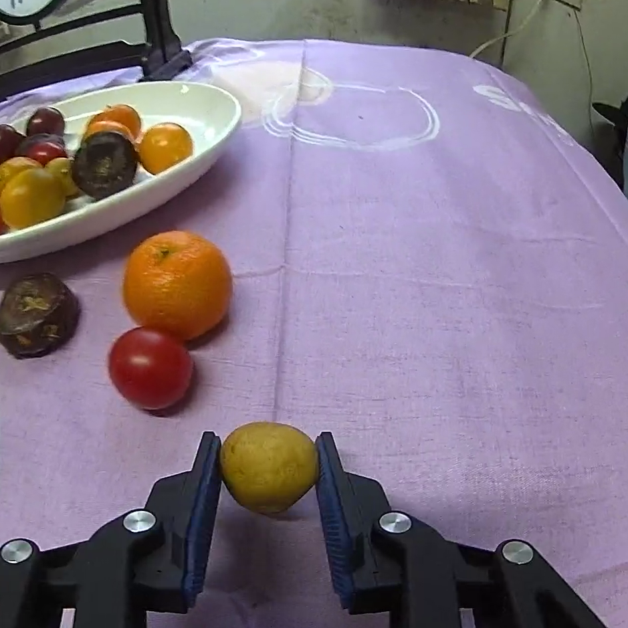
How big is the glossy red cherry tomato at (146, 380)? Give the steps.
Actual span: about 2.8 cm
Opposite edges: (139, 408), (160, 332)
Span in pixels = sqrt((160 - 139)^2 + (408 - 332)^2) = 79 px
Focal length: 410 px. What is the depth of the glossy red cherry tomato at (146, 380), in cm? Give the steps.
Distance from the camera = focal length * actual span / span in pixels = 410 * 2.8 / 79 = 14.5 cm
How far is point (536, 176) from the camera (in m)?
0.237
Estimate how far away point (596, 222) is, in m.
0.208
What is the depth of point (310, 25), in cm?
81.3
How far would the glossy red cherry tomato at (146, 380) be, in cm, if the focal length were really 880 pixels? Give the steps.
Distance from the camera = focal length * actual span / span in pixels = 880 * 2.8 / 79 = 31.2 cm
